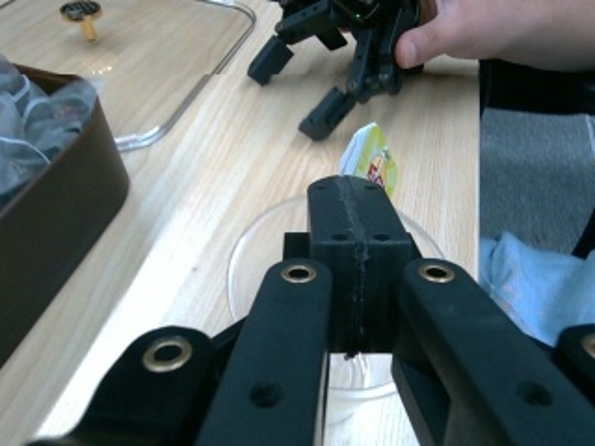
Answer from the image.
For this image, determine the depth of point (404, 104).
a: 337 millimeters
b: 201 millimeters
a: 337 millimeters
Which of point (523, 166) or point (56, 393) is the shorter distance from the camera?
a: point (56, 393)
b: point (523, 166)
a: point (56, 393)
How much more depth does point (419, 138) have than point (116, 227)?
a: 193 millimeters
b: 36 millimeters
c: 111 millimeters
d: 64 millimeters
d: 64 millimeters
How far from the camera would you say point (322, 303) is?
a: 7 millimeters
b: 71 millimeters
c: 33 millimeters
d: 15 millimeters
b: 71 millimeters
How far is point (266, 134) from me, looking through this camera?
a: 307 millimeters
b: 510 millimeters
a: 307 millimeters
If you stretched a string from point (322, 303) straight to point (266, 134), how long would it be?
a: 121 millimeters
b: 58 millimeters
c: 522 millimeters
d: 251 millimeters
d: 251 millimeters
